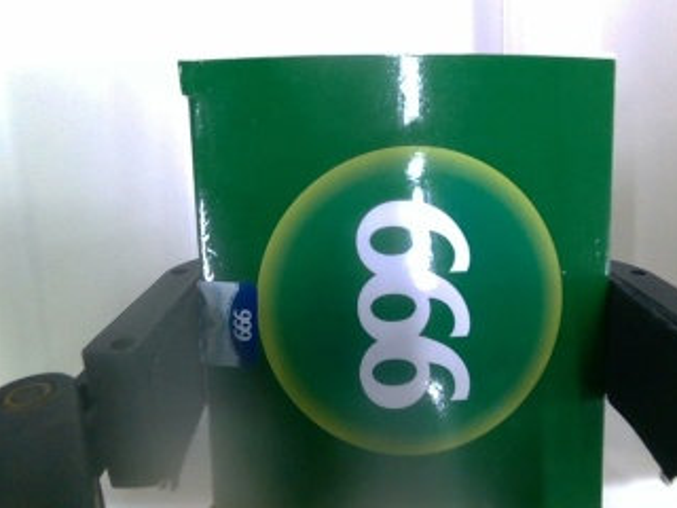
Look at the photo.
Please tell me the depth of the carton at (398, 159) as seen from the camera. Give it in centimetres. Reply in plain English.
Roughly 7.3 centimetres from the viewpoint.
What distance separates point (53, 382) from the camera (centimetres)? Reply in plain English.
About 6.7 centimetres.
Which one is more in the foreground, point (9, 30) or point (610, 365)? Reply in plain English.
The closer one is point (610, 365).
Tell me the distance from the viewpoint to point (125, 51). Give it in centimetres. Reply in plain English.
Estimated at 22.2 centimetres.
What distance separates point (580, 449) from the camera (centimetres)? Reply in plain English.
Roughly 8.4 centimetres from the viewpoint.
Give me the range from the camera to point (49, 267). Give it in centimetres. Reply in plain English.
It's roughly 23.2 centimetres from the lens.
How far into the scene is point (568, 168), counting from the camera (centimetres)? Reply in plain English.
Somewhere near 7.5 centimetres.
